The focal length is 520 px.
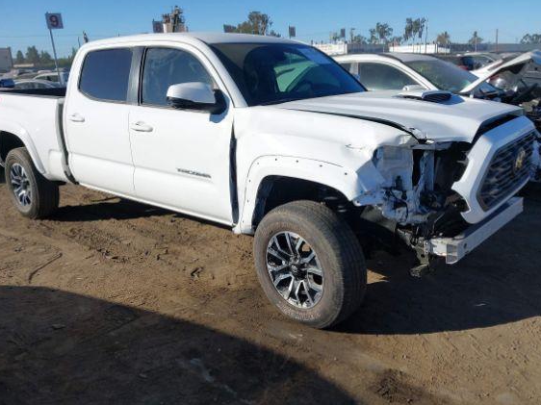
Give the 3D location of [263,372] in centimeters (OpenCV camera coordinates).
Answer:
(-4, 104, 318)

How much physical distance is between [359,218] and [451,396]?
134cm

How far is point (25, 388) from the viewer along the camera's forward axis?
307 cm

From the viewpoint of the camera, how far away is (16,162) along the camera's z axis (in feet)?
20.3

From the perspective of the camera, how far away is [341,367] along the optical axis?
3232mm

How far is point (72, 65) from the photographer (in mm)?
5474

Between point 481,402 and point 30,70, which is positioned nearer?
point 481,402

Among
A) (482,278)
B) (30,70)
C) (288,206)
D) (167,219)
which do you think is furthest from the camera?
(30,70)

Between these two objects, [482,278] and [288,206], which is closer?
[288,206]

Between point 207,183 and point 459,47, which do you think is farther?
point 459,47

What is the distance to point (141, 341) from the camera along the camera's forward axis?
3.57 metres

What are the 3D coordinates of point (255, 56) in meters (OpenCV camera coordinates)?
(-0.13, -1.25, 4.47)

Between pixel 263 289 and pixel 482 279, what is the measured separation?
1.85 metres

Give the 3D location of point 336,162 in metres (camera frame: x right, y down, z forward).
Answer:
(0.41, -0.25, 3.25)

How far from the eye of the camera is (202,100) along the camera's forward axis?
12.8ft

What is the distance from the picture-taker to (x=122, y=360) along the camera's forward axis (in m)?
3.34

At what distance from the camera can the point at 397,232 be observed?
343cm

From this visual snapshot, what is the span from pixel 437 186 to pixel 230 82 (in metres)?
1.75

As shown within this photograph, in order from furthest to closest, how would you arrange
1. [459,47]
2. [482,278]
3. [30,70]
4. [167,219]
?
1. [459,47]
2. [30,70]
3. [167,219]
4. [482,278]

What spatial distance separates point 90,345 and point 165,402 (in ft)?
2.87

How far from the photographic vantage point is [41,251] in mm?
5293

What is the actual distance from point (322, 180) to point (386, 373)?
49.2 inches

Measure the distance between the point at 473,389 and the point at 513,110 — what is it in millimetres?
2182
